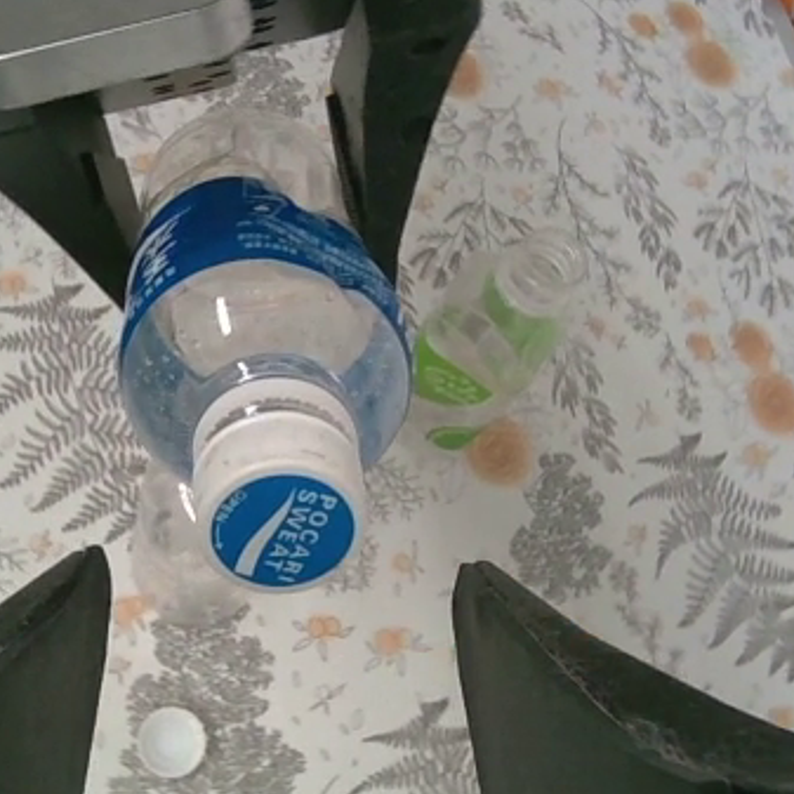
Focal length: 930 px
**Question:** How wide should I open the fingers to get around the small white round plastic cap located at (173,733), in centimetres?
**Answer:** roughly 3.1 centimetres

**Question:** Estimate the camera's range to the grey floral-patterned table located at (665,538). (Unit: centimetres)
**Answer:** roughly 52.4 centimetres

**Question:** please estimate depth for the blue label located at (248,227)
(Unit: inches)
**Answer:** roughly 7.5 inches

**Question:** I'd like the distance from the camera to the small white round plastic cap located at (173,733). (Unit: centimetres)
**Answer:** roughly 42.0 centimetres

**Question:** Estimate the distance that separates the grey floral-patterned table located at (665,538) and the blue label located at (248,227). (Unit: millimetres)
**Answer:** roughly 411 millimetres

